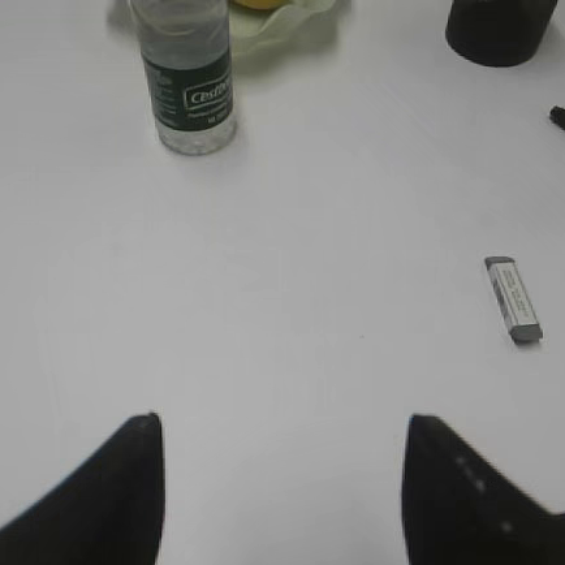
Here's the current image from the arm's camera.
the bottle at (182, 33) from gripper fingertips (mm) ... 332
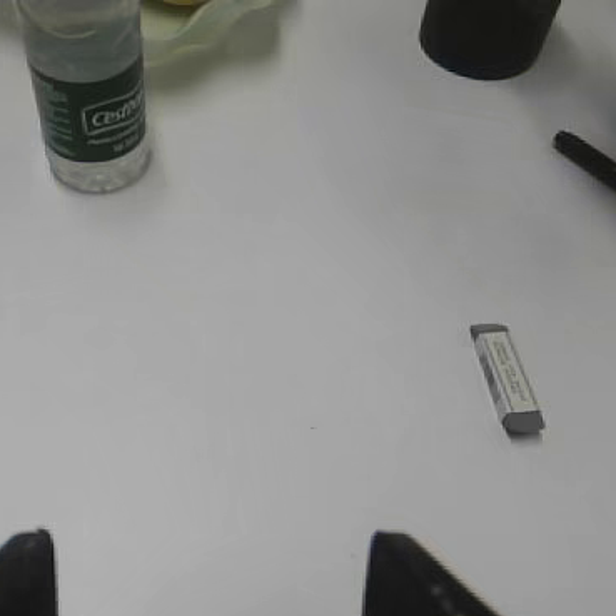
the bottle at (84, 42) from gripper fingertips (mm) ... 332
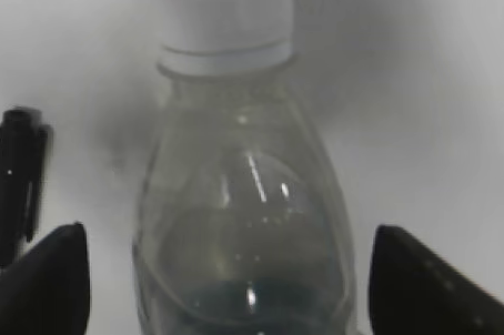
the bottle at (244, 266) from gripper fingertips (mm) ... 46
